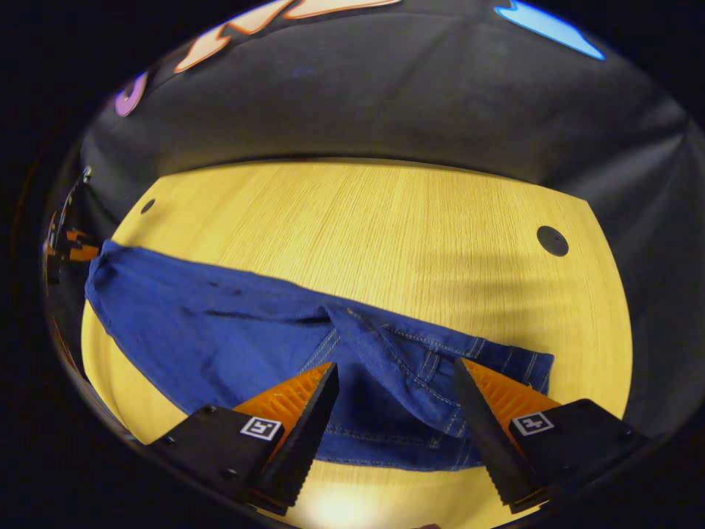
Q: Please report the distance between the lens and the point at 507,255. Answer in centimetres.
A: About 23.6 centimetres
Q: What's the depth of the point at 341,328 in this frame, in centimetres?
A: About 19.7 centimetres
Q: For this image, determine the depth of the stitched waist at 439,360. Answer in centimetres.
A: About 17.7 centimetres
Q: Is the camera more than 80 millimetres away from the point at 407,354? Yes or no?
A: Yes
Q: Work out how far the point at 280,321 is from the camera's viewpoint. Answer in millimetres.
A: About 216 millimetres
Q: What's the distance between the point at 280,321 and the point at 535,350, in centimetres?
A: About 26.0 centimetres
